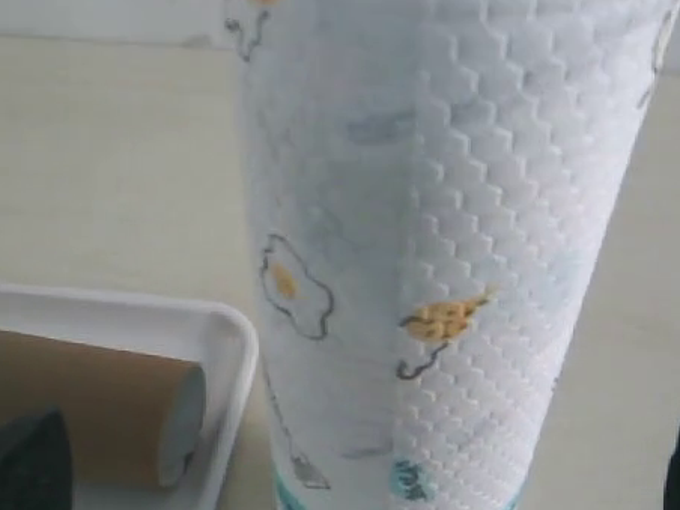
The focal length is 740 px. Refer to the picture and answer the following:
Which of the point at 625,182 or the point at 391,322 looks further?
the point at 625,182

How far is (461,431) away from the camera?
168mm

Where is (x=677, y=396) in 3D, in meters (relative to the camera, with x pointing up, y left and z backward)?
(-0.065, -0.155, -0.334)

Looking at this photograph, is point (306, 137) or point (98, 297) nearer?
point (306, 137)

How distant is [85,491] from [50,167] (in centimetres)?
23.1

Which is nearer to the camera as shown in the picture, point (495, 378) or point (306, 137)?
point (306, 137)

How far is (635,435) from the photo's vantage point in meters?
0.319

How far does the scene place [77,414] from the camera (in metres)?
0.281

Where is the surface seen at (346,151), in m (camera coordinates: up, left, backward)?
(0.017, -0.001, -0.120)

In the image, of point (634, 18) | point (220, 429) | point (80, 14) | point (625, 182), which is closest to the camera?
point (634, 18)

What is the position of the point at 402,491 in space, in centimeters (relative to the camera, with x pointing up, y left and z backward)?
(-5.9, -1.6, -18.4)

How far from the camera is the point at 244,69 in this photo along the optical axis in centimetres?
12.7

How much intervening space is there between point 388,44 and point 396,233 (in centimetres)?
3.5

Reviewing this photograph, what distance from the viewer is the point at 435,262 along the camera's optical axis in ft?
0.429

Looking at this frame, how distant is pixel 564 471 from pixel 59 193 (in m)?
0.322

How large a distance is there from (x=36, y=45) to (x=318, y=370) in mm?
505

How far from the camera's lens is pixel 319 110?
0.117 metres

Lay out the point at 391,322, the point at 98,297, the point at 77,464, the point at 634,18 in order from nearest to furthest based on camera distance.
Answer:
the point at 634,18
the point at 391,322
the point at 77,464
the point at 98,297

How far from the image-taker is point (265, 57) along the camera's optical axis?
0.118m

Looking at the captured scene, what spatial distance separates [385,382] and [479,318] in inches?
1.04

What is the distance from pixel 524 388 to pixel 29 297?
0.942ft

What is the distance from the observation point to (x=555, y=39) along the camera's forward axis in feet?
0.344

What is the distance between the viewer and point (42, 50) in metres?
0.572
